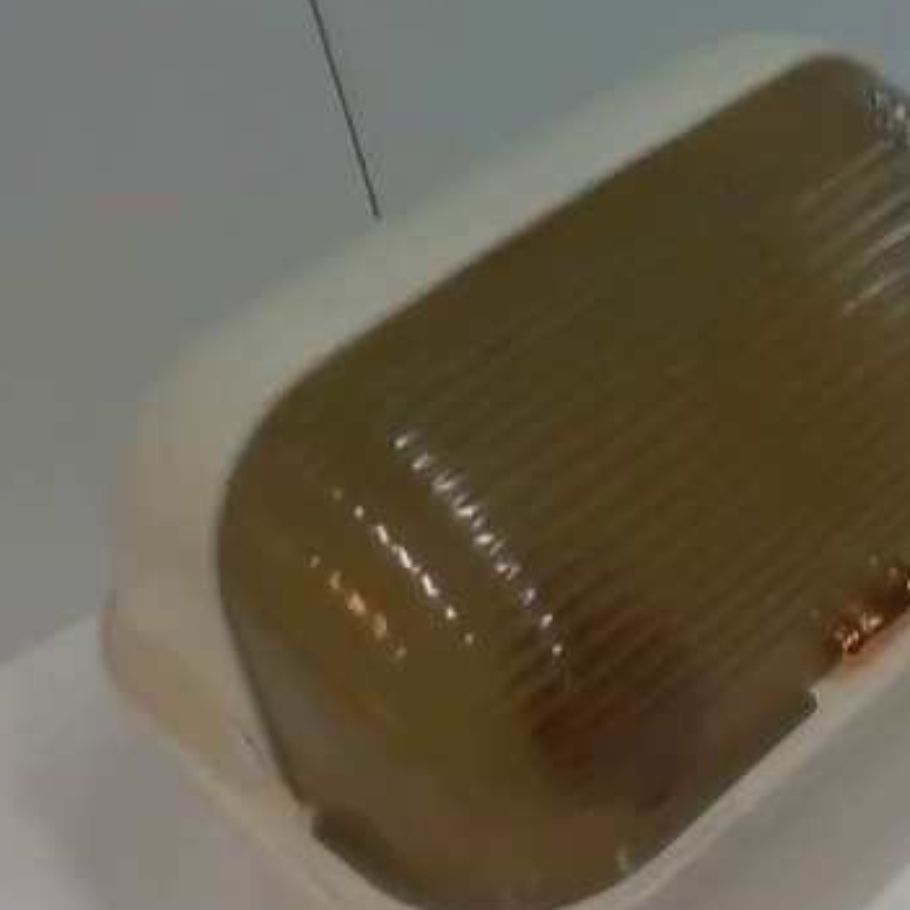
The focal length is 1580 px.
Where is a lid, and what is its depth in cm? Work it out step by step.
Position in the image: (558, 540)
Edges: (489, 251), (801, 719)
Apparent size = √((801 − 489)² + (719 − 251)²) = 562 px
Actual size ≈ 16.8 cm
Depth = focal length × actual size / apparent size = 1580 × 16.8 / 562 = 47.2 cm
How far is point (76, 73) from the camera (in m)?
0.637
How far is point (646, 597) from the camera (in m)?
0.452
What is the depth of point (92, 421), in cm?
71.3
